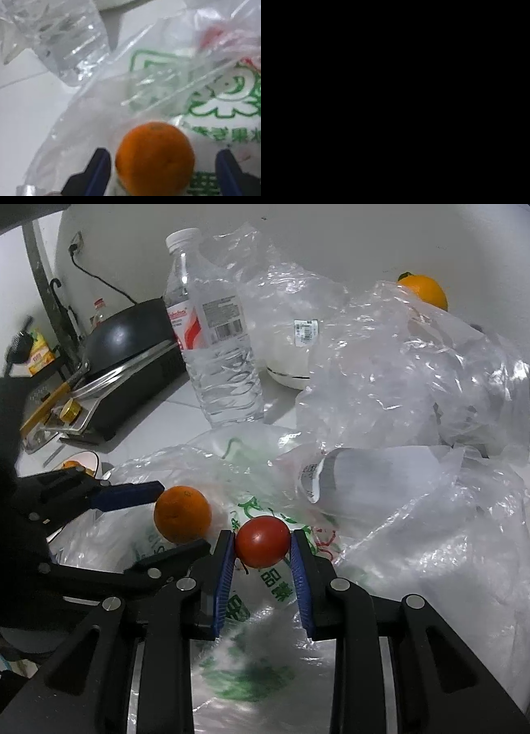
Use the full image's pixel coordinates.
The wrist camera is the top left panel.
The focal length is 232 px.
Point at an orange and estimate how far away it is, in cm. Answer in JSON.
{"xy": [154, 161], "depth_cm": 10.9}
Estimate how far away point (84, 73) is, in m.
0.204
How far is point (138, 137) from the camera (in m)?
0.117
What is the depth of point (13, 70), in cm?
26.1
